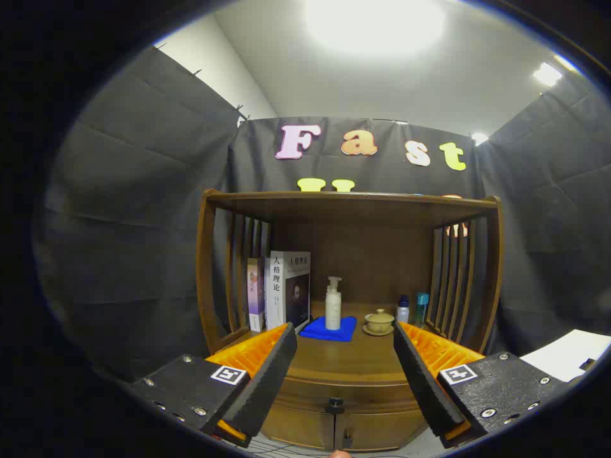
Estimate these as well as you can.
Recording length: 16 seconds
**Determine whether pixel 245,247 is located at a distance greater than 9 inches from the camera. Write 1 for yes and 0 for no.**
1

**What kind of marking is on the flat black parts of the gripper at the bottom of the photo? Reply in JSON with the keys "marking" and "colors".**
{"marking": "square printed tags", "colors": ["black", "white"]}

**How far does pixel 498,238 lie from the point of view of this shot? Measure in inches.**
9.3

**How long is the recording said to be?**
The recording is given as 16 seconds long.

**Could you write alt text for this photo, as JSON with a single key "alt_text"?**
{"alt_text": "Wide-angle view from a gripper facing a wooden cabinet that holds books, a pump bottle on a blue cloth and a lidded cup, with dark curtains and colorful letters behind it."}

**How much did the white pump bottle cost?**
I can't tell what the pump bottle cost from this photo.

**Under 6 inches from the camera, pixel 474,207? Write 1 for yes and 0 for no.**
0

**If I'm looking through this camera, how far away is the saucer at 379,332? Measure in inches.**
18.3

